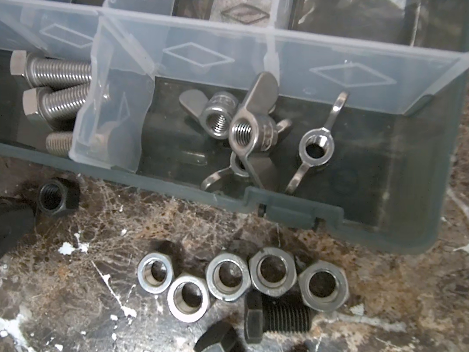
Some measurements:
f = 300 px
In the camera's image, would moving the black nut at x=59, y=196 straight to the left head it toward the black screw at x=219, y=349? Answer in JSON.
Answer: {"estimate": "no"}
If the image is read out row by row starting from the top, is the black screw at x=219, y=349 reached before the black nut at x=59, y=196? Answer in JSON.
Answer: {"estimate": "no"}
Taking x as the pixel column, increasing rightward, which object would argmin over x return: the black screw at x=219, y=349 or the black nut at x=59, y=196? Answer in JSON.
Answer: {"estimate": "the black nut"}
